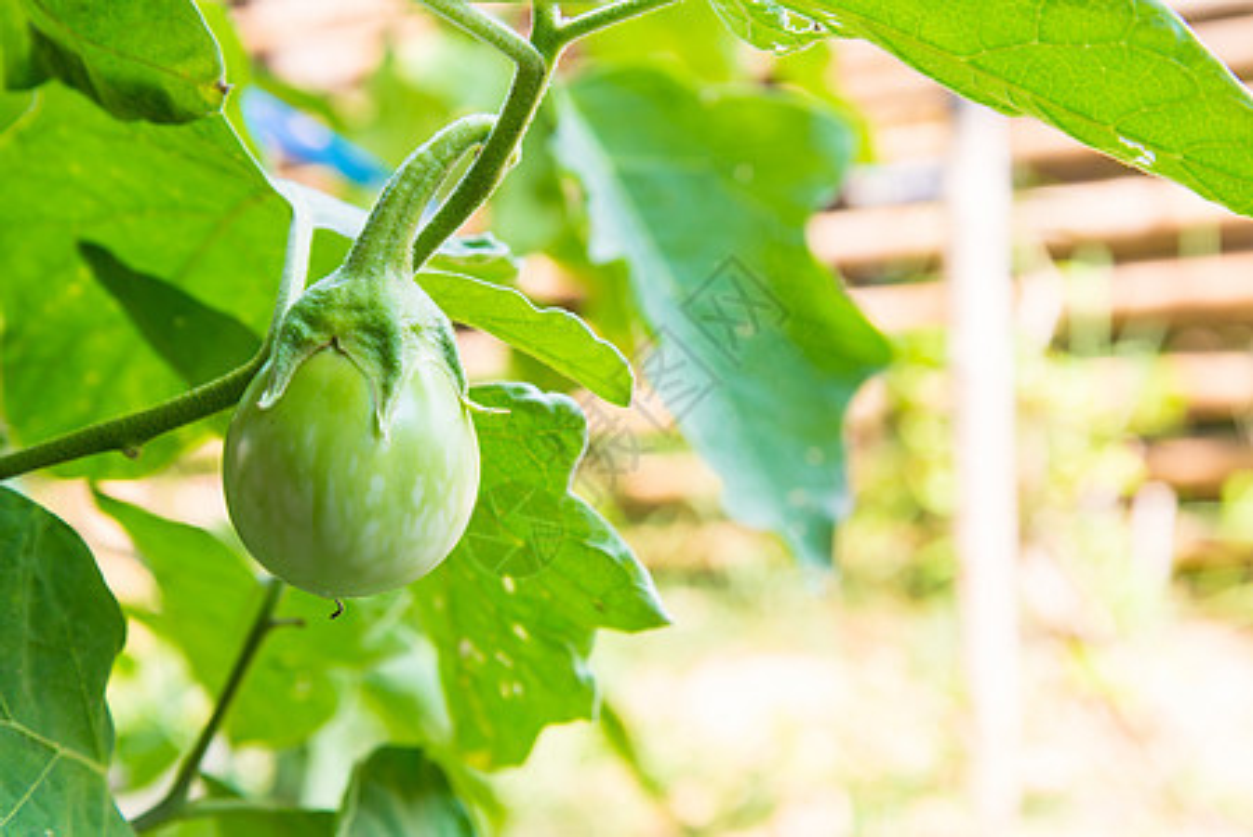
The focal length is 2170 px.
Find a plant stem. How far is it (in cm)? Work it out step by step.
Position in the image: (411, 196)
Edge pixels: (358, 272), (478, 115)
Apparent size = √((478 − 358)² + (272 − 115)²) = 198 px
Physical size ≈ 3.1 cm
Depth = focal length × physical size / apparent size = 2170 × 3.1 / 198 = 34.0 cm
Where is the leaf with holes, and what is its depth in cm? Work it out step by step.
Position in the image: (528, 584)
Edge pixels: (509, 763), (548, 394)
Apparent size = √((548 − 509)² + (763 − 394)²) = 371 px
Physical size ≈ 6.7 cm
Depth = focal length × physical size / apparent size = 2170 × 6.7 / 371 = 39.2 cm
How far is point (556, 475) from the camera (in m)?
0.371
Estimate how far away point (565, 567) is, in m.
0.381
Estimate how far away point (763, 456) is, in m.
0.569
